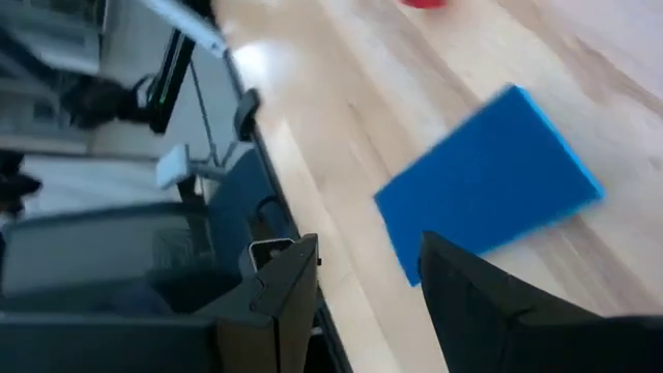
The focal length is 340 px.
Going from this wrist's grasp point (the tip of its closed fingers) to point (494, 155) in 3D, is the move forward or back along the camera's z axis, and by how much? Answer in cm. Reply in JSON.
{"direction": "forward", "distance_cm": 5.1}

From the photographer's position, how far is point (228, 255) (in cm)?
102.1

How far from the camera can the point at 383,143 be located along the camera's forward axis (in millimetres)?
229

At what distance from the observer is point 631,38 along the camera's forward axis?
0.133m

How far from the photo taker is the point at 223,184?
107.1cm

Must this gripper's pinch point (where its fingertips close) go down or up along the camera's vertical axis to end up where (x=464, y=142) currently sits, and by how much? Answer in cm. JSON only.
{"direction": "up", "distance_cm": 4.2}

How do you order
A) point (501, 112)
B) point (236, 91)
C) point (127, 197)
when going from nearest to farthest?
point (501, 112), point (236, 91), point (127, 197)

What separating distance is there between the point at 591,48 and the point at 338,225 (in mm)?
183

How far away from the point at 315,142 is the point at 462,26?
0.142m

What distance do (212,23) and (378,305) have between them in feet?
1.472

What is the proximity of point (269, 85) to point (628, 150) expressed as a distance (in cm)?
29.9

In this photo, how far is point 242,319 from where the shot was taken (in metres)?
0.055

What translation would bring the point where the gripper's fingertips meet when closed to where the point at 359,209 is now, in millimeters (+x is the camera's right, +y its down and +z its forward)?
(9, -3, 135)

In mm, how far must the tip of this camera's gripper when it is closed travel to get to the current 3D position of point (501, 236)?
84

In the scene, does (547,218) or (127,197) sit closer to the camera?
(547,218)

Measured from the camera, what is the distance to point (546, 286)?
15.2 cm

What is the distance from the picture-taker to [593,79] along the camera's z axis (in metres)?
0.141

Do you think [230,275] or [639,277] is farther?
[230,275]

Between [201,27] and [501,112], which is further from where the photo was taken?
[201,27]

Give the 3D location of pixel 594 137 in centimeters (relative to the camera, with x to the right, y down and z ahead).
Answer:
(11.1, -2.2, 14.1)

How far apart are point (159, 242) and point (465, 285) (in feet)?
3.766

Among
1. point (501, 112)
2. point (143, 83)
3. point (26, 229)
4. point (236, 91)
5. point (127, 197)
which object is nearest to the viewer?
point (501, 112)

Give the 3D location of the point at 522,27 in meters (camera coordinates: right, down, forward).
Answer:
(0.094, -0.079, 0.163)

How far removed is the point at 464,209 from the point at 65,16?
18.501ft

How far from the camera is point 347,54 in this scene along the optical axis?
0.850ft

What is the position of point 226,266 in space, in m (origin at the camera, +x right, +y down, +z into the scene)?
(-0.328, 0.241, 1.023)

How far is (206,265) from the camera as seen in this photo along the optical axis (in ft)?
3.501
